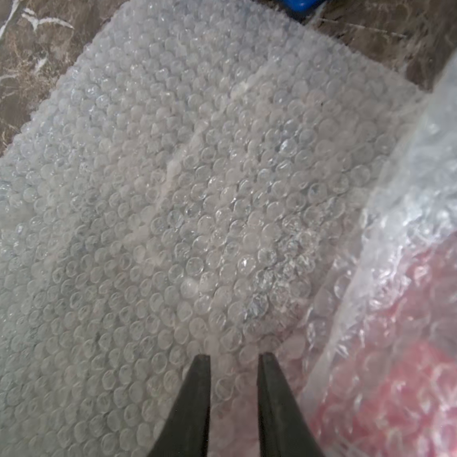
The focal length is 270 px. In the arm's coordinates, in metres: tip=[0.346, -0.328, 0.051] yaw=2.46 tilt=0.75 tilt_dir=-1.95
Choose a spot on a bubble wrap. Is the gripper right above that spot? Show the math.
Bubble wrap: at (149, 230)
Going straight down, the gripper lands at: (256, 345)
Gap right in the picture ≈ -0.063 m
Gap up in the picture ≈ 0.057 m
Picture right, in the arm's axes = (cos(yaw), sin(yaw)) = (cos(2.46), sin(2.46)) = (-0.777, 0.630)
Picture up, in the arm's axes = (-sin(yaw), cos(yaw)) = (-0.630, -0.777)
Move = gap right × picture right + gap up × picture up = -0.063 × (-0.777, 0.630) + 0.057 × (-0.630, -0.777) = (0.013, -0.084) m
Goal = tip + move = (0.346, -0.328) + (0.013, -0.084) = (0.359, -0.412) m
Length of the move = √(0.013² + (-0.084)²) = 0.085 m
Lined up (within 0.02 m)? 0.085 ≥ 0.02, so no
